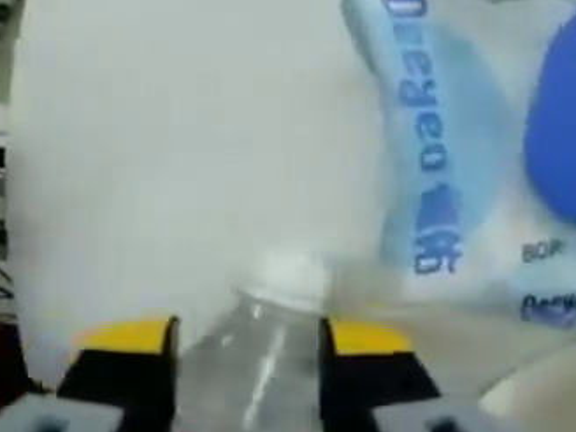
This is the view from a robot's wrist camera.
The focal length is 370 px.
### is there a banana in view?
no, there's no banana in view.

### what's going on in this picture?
a black and yellow gripper is around a clear bottle with a white cap, over a pale surface with a light blue and white package on the right.

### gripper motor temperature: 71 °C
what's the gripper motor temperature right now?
71 °c

### Depth reading at the spot at pixel (492, 9)? Use cm.
9.1 centimeters

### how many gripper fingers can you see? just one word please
two

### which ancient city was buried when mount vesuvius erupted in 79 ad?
pompeii was buried by that eruption, along with nearby towns like herculaneum.

